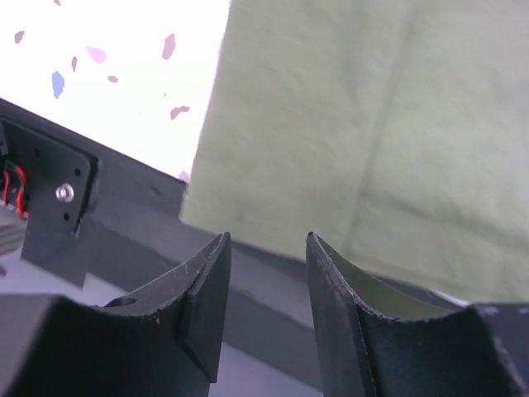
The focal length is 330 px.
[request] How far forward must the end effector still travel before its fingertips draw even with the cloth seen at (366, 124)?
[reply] 10.1 centimetres forward.
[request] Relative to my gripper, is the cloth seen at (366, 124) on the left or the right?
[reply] Right, that's it.
